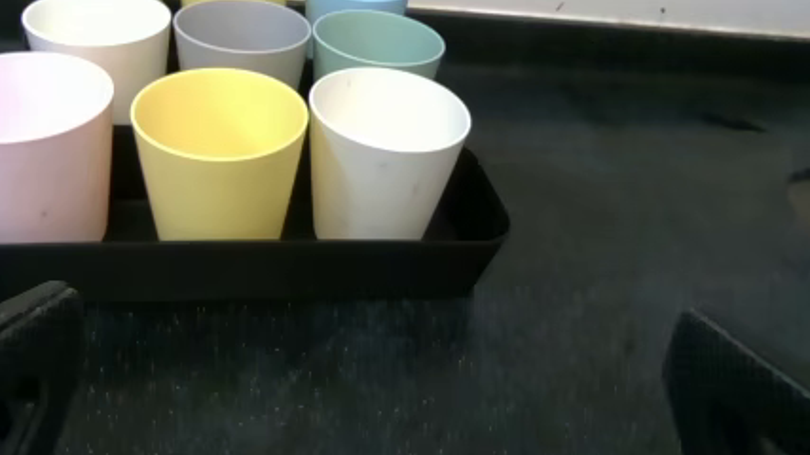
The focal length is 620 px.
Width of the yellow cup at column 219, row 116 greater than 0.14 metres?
No.
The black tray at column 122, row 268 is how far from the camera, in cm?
25.9 centimetres.
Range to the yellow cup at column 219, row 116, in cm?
29.8 centimetres.
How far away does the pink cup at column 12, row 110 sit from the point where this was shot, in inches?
10.8 inches.
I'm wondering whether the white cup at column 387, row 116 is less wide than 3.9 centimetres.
No.
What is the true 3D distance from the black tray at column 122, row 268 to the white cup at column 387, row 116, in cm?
14.3 centimetres.
